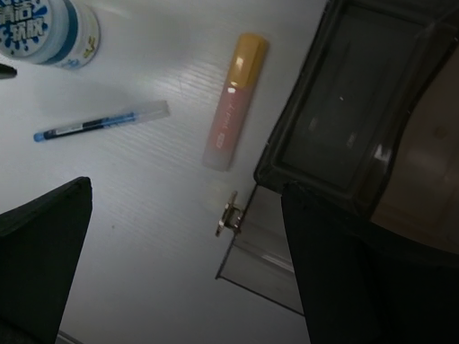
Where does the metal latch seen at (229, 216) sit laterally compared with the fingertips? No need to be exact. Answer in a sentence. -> The lateral move that lines the hand up with the metal latch seen at (229, 216) is 3 cm to the right.
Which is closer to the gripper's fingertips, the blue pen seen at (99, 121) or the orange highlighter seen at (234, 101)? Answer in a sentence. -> Looking at the blue pen seen at (99, 121) and the orange highlighter seen at (234, 101), the one closer to the robot's fingers is the orange highlighter.
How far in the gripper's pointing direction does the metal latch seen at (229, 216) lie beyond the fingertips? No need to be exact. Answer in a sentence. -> For the fingertips to be even with the metal latch seen at (229, 216), the arm must advance 6 cm.
